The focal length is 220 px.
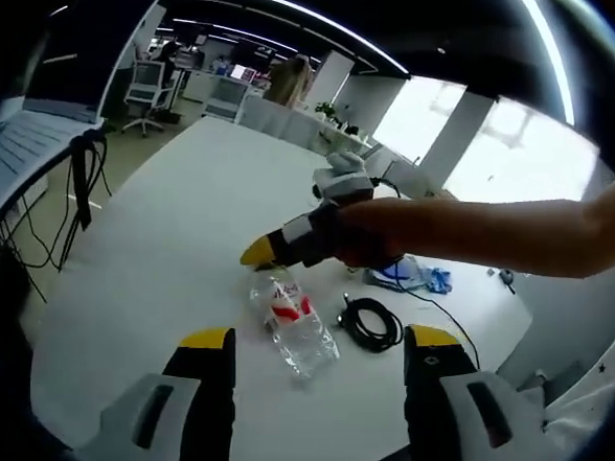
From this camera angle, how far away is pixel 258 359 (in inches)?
8.55

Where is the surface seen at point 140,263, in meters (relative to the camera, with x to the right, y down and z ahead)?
(-0.224, 0.043, 0.230)

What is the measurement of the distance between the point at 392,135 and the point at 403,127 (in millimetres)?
302

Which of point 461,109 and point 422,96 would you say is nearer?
point 461,109

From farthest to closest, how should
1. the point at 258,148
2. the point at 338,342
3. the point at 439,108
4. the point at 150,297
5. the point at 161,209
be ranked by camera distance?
the point at 439,108, the point at 258,148, the point at 161,209, the point at 338,342, the point at 150,297

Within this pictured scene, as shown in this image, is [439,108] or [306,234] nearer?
[306,234]

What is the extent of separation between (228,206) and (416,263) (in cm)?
49.2

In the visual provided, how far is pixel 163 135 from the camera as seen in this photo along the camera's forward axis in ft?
7.110

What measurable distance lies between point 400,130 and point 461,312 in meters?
4.210

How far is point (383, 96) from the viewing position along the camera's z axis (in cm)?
440.9

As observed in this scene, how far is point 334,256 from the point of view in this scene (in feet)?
0.866

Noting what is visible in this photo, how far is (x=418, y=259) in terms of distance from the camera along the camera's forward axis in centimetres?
64.5

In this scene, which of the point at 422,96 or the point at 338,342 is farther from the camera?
the point at 422,96

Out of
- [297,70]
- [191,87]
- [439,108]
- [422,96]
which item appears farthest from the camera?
[191,87]

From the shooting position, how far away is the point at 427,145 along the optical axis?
3.113 meters

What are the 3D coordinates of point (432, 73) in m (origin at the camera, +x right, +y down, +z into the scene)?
(2.393, -3.112, 2.981)

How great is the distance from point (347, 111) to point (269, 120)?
5.716 metres

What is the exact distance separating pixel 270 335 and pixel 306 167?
697 mm

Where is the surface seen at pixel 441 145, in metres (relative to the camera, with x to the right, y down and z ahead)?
(2.046, -1.319, 2.751)

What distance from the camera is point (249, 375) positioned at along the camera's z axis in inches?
7.68

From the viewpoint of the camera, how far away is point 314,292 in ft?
1.131

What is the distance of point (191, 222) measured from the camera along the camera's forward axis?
339 mm

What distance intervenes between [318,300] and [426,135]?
388.5 centimetres
